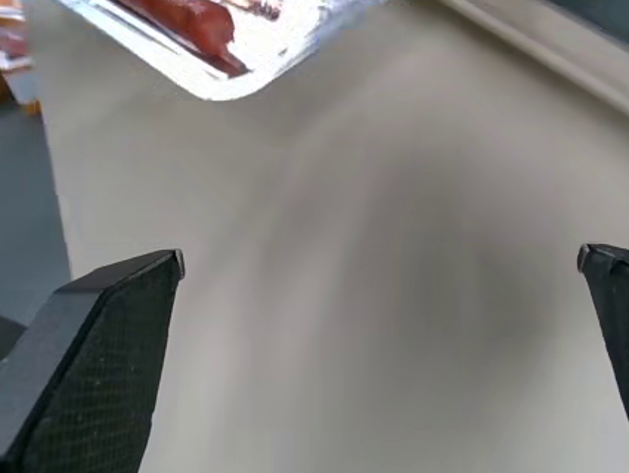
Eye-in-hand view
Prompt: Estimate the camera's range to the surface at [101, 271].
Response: About 9.2 centimeters

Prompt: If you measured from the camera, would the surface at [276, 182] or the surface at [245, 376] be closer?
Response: The surface at [245, 376]

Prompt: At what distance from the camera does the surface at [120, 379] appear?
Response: About 7.8 centimeters

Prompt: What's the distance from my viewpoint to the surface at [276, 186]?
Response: About 25.8 centimeters

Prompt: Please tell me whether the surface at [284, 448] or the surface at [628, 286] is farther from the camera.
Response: The surface at [284, 448]

